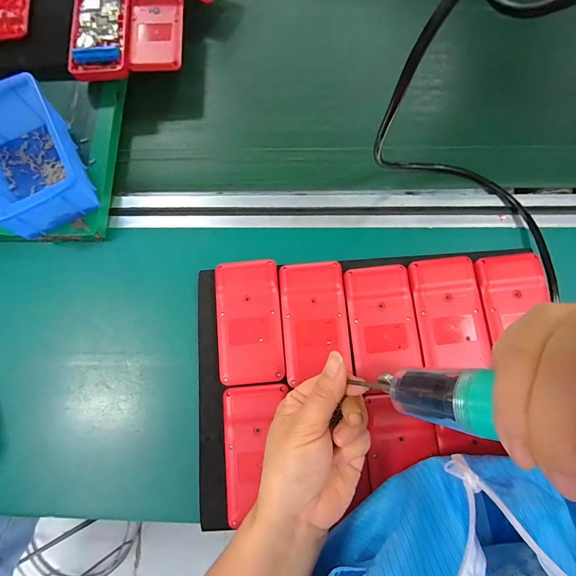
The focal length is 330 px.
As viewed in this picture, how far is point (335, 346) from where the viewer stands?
304 mm

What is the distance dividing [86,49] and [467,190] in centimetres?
46.0

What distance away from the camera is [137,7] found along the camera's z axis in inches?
16.80

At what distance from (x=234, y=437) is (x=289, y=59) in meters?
0.456

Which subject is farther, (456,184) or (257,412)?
(456,184)

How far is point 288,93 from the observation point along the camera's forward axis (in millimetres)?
429

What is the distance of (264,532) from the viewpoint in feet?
0.650

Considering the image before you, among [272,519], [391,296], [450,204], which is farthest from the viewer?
[450,204]

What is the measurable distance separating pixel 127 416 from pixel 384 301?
280 mm

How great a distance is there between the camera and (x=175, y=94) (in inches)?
17.12

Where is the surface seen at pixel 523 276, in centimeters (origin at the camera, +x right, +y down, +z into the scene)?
(22.5, -1.0, 30.9)

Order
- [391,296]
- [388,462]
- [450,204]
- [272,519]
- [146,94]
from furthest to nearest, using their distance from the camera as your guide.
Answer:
[146,94] > [450,204] > [391,296] > [388,462] > [272,519]

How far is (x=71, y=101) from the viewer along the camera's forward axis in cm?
41.6

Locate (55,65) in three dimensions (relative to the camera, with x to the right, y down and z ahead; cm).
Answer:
(-28.5, -27.1, 43.2)

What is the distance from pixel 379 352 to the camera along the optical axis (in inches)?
11.80

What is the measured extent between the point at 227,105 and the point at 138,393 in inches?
14.12

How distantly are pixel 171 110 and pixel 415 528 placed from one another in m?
0.497

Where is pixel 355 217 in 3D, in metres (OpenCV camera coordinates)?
(0.077, -0.078, 0.377)

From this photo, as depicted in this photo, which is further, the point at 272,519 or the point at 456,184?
the point at 456,184

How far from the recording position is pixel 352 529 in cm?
24.4

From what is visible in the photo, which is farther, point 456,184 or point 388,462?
point 456,184

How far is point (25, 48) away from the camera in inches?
17.07

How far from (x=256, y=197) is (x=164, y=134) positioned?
0.148 m
